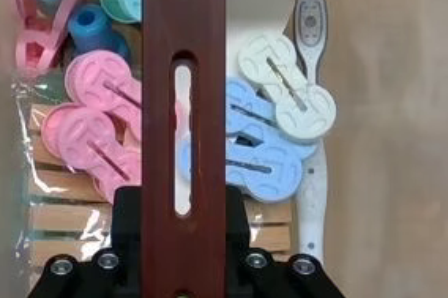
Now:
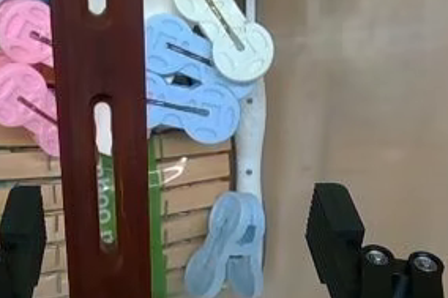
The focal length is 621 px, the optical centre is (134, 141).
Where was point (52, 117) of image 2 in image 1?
[114, 163]
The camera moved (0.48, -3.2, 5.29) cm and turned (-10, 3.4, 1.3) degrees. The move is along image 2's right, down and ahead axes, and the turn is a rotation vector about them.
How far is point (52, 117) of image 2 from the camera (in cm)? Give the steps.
In image 1: (114, 163)
Lens distortion: small
Without the rotation = (114, 163) rotated by (10, -3.4, -1.3) degrees = (76, 55)
Parallax in y = 55 - 117 = -62 px
Pixels from centre = 55 - 141 = -86 px
Depth = (focal length * move down - pixels from centre * move ahead) / parallax = (621 * (-3.2) - (-86) * 5.29) / (-62) = (-1987.2 - (-454.94)) / (-62) = -1532.26 / (-62) = 24.7 cm
